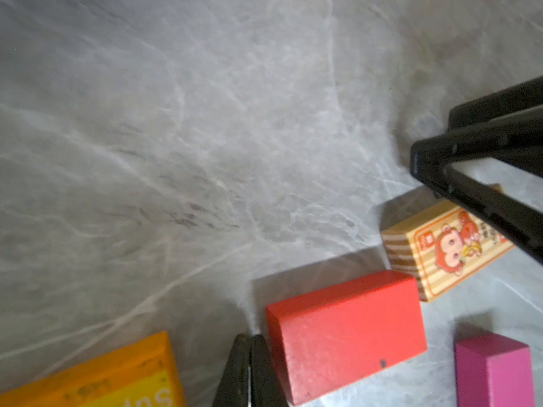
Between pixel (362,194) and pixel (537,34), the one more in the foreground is pixel (362,194).
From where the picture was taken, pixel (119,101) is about 3.5 inches away.
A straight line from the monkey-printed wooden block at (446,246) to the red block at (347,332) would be 2.2 inches long.
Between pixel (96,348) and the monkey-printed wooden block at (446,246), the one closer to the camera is pixel (96,348).
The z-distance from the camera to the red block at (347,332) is 3.8 inches.
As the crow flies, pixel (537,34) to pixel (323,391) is 8.9 inches.
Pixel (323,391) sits 3.6 inches from the camera.
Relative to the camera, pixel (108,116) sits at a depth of 3.4 inches.
